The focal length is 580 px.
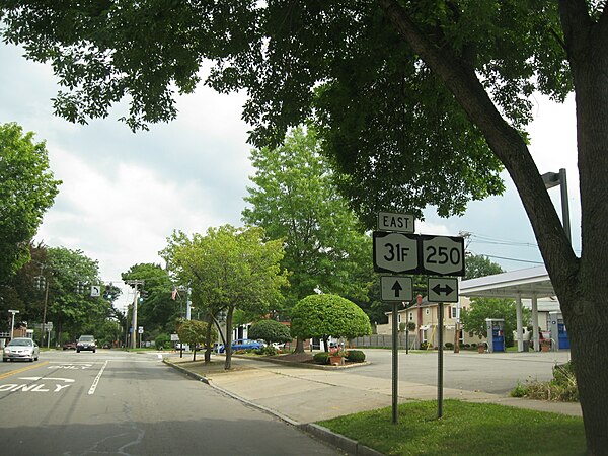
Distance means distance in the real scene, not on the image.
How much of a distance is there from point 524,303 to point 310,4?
56.5 meters

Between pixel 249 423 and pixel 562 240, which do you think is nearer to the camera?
pixel 562 240

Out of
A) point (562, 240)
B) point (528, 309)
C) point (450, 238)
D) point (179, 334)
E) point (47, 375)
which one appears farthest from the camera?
point (528, 309)

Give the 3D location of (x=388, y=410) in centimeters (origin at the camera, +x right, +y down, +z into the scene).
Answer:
(152, 329, 1044)

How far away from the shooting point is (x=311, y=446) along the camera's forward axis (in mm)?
8945

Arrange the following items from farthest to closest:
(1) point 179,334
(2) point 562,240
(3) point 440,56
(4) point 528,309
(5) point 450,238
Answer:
(4) point 528,309 > (1) point 179,334 > (5) point 450,238 > (3) point 440,56 > (2) point 562,240

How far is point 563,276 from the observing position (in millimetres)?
5957

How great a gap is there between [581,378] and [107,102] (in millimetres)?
7253

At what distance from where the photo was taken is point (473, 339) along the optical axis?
208ft

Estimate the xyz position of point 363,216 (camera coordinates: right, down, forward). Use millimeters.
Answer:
(1169, -230, 11438)

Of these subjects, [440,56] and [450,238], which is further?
[450,238]

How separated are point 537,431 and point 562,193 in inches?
210

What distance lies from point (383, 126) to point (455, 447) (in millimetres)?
5907

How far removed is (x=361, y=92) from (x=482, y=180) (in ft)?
10.4

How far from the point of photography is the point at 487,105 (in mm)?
6789

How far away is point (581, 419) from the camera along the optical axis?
8.39 meters

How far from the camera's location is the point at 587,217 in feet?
19.4

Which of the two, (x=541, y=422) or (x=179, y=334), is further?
(x=179, y=334)

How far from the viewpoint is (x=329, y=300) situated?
83.6ft

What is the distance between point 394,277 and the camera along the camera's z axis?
376 inches

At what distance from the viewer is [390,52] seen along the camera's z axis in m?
9.83

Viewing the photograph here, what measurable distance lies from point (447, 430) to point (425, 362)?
18415 mm

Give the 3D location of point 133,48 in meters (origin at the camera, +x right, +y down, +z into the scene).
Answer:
(-2.31, -2.43, 7.83)
